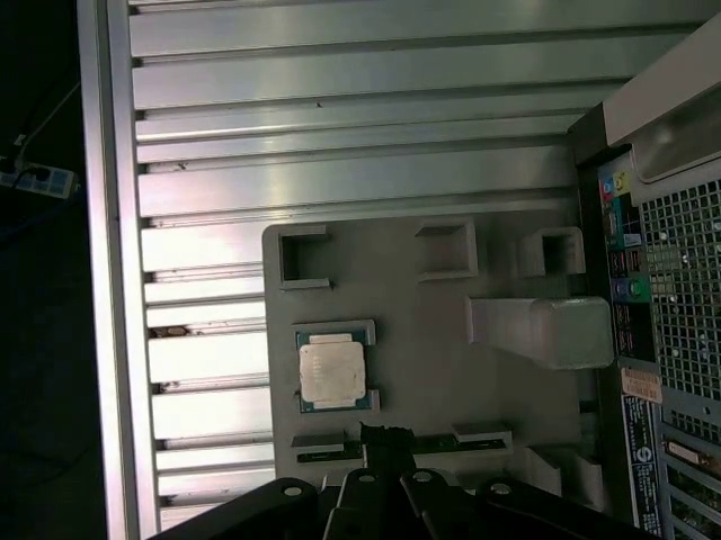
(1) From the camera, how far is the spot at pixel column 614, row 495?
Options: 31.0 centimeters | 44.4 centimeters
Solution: 31.0 centimeters
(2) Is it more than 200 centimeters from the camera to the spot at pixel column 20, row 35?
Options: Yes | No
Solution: No
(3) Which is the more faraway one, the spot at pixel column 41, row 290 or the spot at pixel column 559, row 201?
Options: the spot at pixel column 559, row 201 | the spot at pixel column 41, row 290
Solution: the spot at pixel column 41, row 290
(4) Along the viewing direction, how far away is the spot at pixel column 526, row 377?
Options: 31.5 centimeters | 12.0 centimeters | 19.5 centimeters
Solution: 31.5 centimeters
